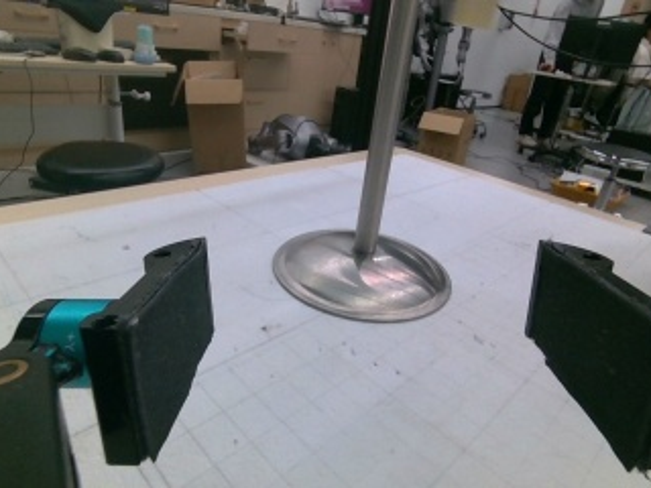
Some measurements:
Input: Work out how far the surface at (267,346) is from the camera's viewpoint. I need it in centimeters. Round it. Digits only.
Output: 28
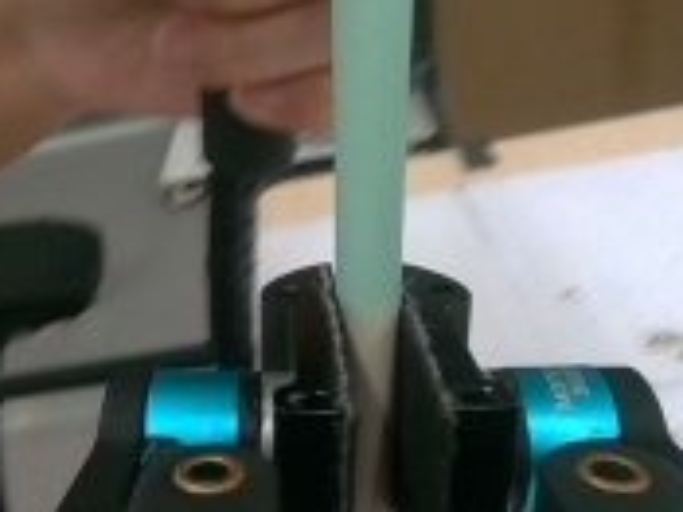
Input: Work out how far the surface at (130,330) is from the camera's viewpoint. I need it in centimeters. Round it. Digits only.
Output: 168
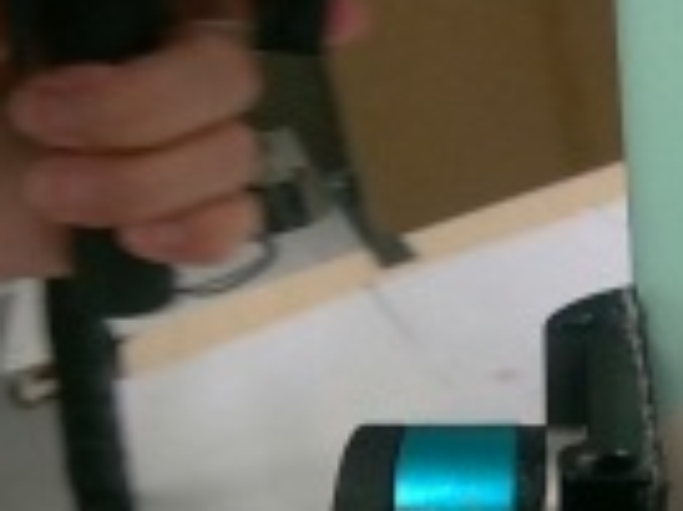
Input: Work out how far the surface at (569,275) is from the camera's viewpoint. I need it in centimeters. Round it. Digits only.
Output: 49
